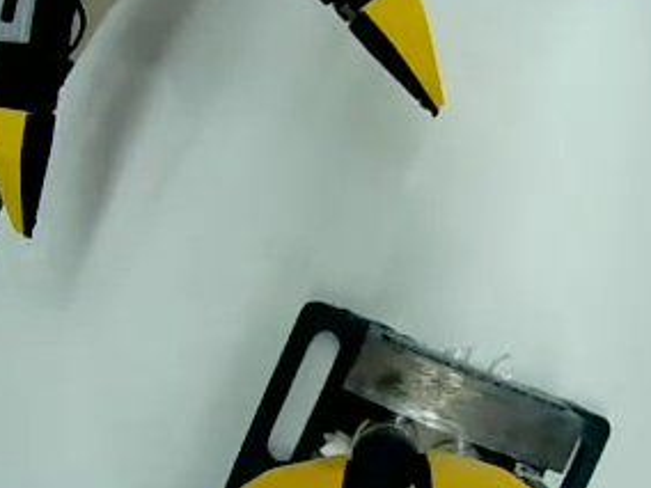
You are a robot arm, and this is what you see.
### Please tell me whether point [365, 287] or the dark round rubber stopper at [388, 463] is farther from the camera.
A. the dark round rubber stopper at [388, 463] B. point [365, 287]
B

### Has point [267, 486] got more than 10cm of space between it and the camera?
A. No B. Yes
A

### For point [5, 1] and point [95, 484], which is farther from the camera?
A. point [95, 484] B. point [5, 1]
A

### how about point [379, 76], is it farther than 30cm from the camera
A. No B. Yes
A

### How far is it from the dark round rubber stopper at [388, 463] over to point [5, 1]?
A. 11.8cm B. 28.3cm C. 7.6cm D. 18.3cm
D

### distance from camera to point [40, 285]?
A. 68.8cm B. 21.8cm C. 38.7cm D. 122.3cm
B

### How far are point [365, 287] and point [425, 312] from each other?
A. 14.4cm B. 2.6cm C. 4.6cm D. 8.1cm
B

